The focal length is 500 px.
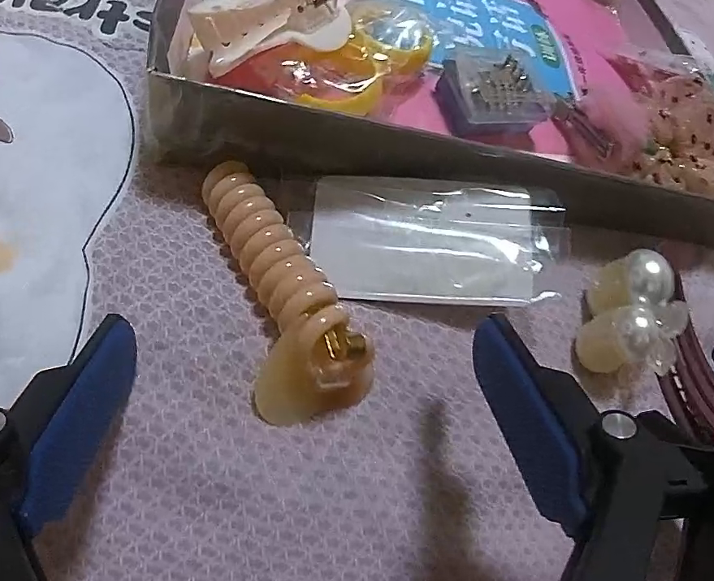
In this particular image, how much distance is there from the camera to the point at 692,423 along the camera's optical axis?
17.4cm

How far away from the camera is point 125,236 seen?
0.134 m

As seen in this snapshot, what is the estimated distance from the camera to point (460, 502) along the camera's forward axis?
135 millimetres

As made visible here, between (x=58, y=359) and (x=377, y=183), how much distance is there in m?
0.108

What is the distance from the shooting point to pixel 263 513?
0.383 ft

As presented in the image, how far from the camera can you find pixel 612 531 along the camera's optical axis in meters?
0.058

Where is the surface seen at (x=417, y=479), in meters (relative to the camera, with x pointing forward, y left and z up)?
(0.134, -0.018, -0.053)

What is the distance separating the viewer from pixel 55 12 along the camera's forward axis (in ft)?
0.506

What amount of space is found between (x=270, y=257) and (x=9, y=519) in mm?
94

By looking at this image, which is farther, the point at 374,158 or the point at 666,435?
the point at 374,158

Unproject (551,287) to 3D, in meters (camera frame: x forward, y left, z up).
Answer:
(0.179, -0.073, -0.001)

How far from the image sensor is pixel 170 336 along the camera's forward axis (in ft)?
0.417

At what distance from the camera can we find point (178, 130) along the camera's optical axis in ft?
0.451

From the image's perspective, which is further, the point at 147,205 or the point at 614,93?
the point at 614,93

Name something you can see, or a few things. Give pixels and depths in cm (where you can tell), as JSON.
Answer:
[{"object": "peach spiral hair clip", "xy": [283, 279], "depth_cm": 12.9}, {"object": "clear plastic packet", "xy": [433, 246]}, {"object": "shallow dark box", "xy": [384, 157], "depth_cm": 15.0}]

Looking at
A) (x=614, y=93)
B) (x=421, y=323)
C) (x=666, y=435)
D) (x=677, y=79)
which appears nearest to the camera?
(x=666, y=435)

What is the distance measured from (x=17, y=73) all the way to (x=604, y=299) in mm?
233

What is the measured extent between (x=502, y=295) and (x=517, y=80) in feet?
0.339
